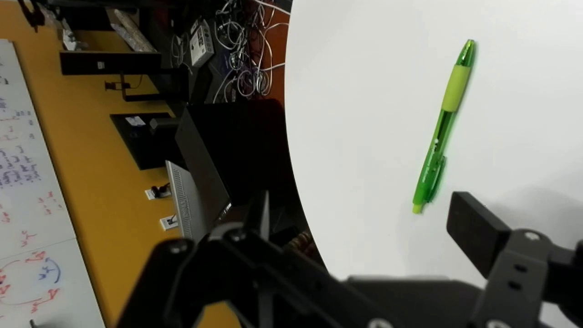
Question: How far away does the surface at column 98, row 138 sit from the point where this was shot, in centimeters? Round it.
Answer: 203 centimeters.

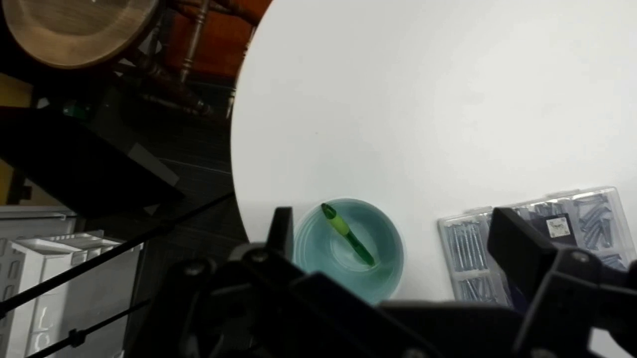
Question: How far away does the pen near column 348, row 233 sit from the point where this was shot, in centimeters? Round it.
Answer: 33 centimeters.

